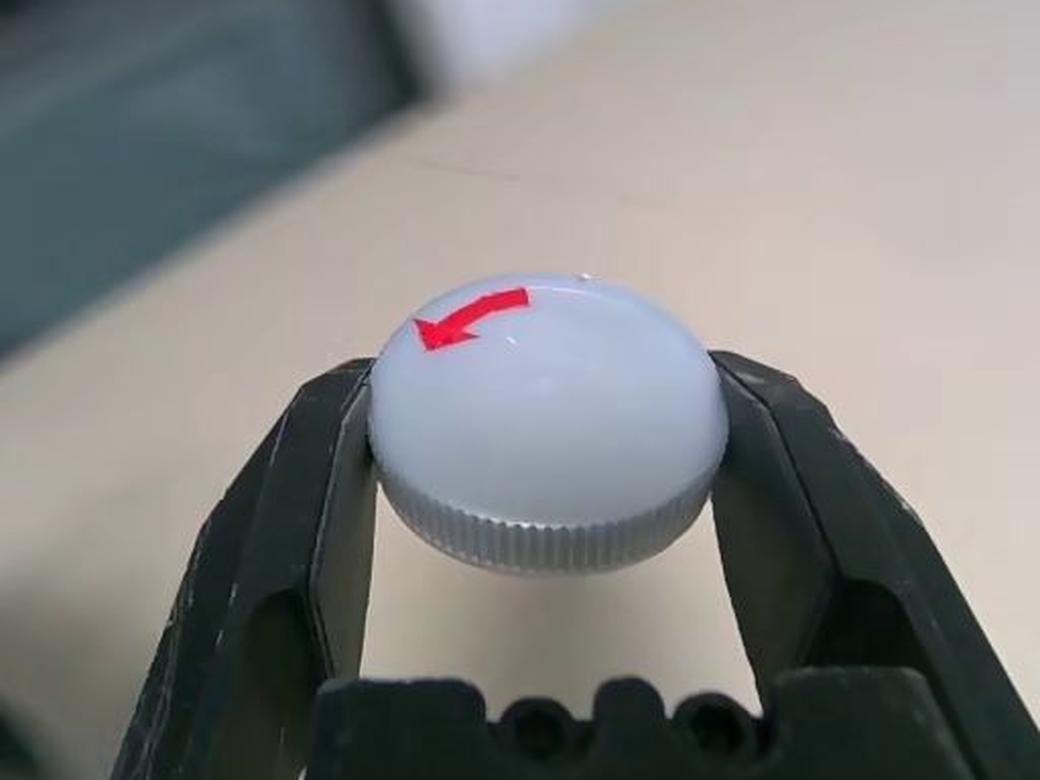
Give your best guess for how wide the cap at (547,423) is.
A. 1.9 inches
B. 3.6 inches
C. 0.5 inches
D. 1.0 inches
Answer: A
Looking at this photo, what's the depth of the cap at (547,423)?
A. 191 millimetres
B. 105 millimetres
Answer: B
